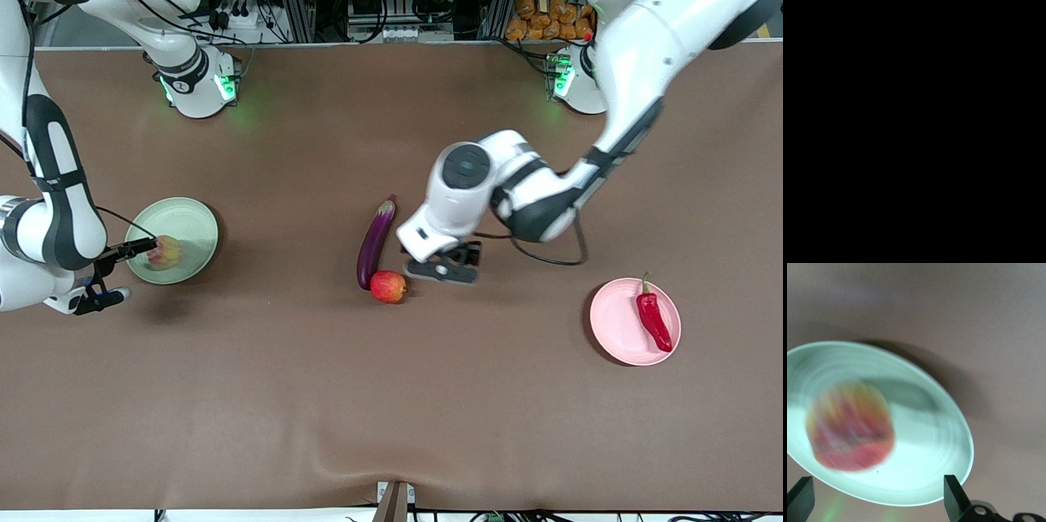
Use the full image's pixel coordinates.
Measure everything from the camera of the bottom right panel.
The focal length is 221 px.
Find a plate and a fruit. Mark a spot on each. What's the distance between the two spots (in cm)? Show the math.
Plate: at (932, 433), depth ≈ 22.3 cm
Fruit: at (851, 428), depth ≈ 20.8 cm
Difference in the image plane ≈ 7.9 cm
Depth difference = 22.3 - 20.8 = 1.5 cm
Straight-line distance = sqrt(difference in the image plane^2 + depth difference^2) = sqrt(7.9^2 + 1.5^2) = 8.0 cm
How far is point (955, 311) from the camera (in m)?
0.16
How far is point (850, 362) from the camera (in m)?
0.20
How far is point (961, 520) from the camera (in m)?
0.10
